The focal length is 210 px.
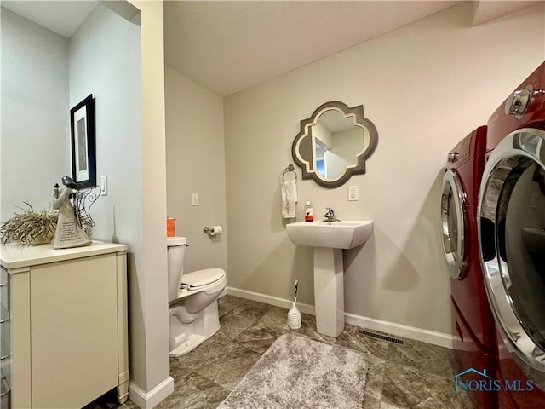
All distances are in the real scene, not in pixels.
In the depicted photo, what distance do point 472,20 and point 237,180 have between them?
212cm

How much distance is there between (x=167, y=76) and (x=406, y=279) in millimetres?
2579

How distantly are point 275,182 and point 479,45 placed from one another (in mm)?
1681

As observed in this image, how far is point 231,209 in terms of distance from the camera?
2.40m

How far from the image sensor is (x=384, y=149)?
5.32 ft

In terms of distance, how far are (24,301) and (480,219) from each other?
169 cm

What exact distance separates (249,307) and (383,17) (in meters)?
2.57

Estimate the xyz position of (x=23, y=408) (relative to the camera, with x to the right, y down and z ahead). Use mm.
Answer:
(-924, 756, 787)

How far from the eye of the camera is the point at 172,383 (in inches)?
43.6

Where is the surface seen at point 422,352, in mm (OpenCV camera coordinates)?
(974, 958, 1376)

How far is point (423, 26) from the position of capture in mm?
1477

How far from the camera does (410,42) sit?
1.52 metres

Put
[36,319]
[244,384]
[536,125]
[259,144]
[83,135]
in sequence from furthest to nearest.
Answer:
[259,144] → [83,135] → [244,384] → [36,319] → [536,125]

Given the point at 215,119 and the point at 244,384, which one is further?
the point at 215,119

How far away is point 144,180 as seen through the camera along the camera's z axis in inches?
39.9

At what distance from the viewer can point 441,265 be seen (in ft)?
4.73

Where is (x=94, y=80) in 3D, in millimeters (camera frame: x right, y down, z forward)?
(-1119, -777, 1331)

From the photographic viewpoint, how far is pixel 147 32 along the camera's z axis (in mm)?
1044

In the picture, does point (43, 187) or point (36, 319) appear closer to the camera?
point (36, 319)

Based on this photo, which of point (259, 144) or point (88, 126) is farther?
point (259, 144)

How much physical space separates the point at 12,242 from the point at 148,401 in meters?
1.15

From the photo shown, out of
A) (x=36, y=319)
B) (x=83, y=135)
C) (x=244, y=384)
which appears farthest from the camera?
(x=83, y=135)

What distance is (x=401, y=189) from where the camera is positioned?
5.11 ft
